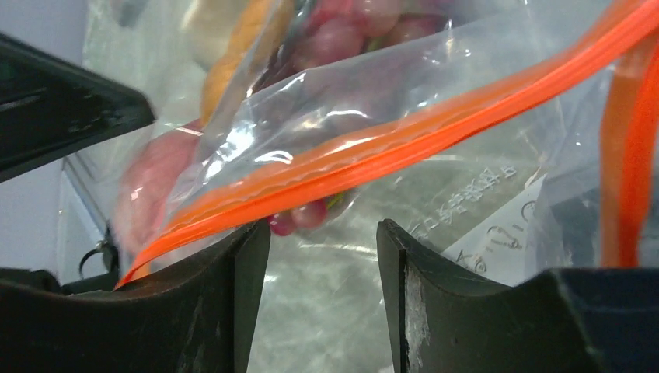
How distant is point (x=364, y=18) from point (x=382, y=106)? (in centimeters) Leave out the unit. 3.4
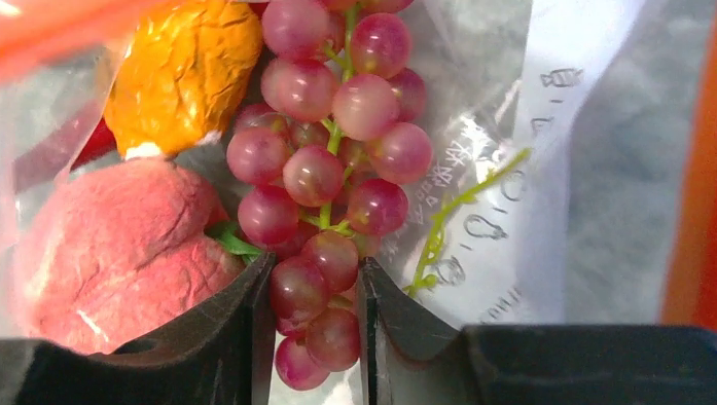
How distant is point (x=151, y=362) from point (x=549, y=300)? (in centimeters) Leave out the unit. 13.5
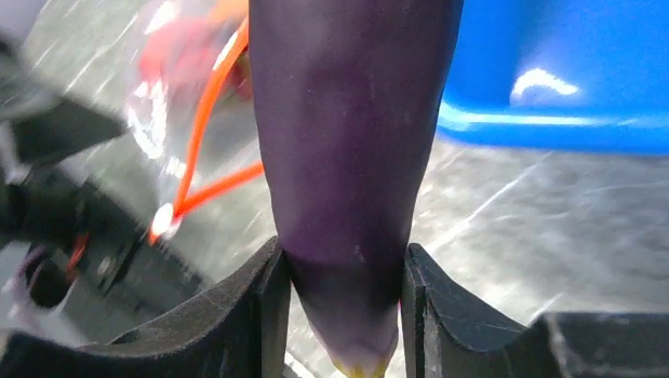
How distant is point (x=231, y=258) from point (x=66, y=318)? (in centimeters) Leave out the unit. 20.8
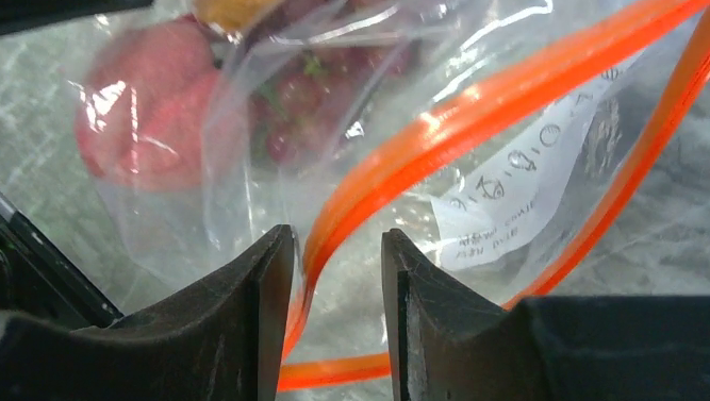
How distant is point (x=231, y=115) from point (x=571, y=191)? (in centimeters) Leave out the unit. 14.7
